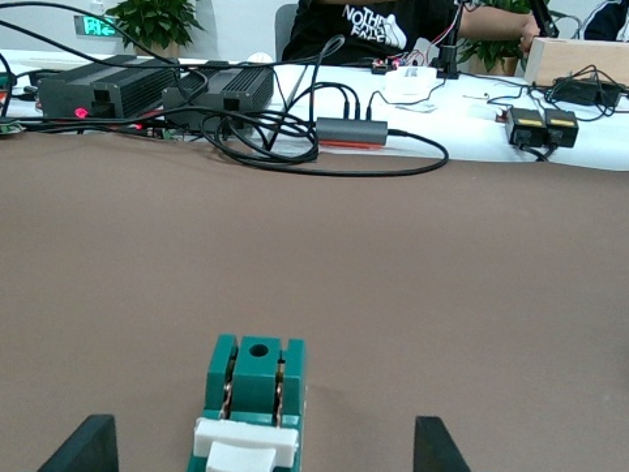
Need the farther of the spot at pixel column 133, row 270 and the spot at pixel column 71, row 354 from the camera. the spot at pixel column 133, row 270
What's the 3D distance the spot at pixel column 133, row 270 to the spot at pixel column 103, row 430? about 10in
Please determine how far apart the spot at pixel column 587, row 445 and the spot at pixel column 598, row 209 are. about 13in
